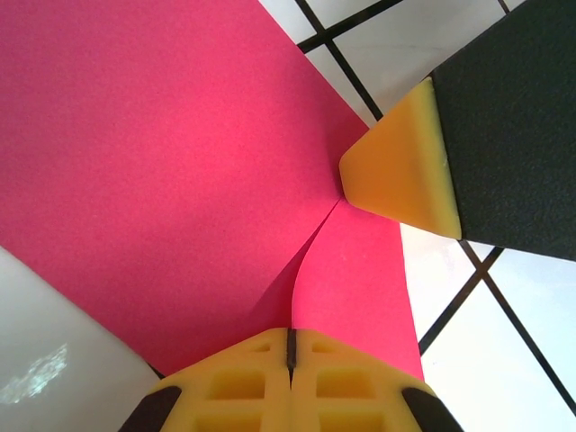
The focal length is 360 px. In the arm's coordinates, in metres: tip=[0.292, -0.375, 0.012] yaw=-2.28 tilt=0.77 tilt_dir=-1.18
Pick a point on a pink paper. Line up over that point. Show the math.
Pink paper: at (351, 294)
Spot straight below the gripper: (286, 345)
Offset right in the picture ~ 0.020 m
Offset up in the picture ~ 0.013 m
Picture right, in the arm's axes = (cos(yaw), sin(yaw)) = (cos(-2.28), sin(-2.28)) = (-0.651, -0.759)
Picture up, in the arm's axes = (-sin(yaw), cos(yaw)) = (0.759, -0.651)
Move = offset right * picture right + offset up * picture up = 0.020 * (-0.651, -0.759) + 0.013 * (0.759, -0.651) = (-0.003, -0.024) m
New position = tip + move = (0.292, -0.375) + (-0.003, -0.024) = (0.289, -0.399) m
Distance to move = sqrt((-0.003)**2 + (-0.024)**2) = 0.024 m
Lined up already (within 0.02 m)? 0.024 >= 0.02, so no
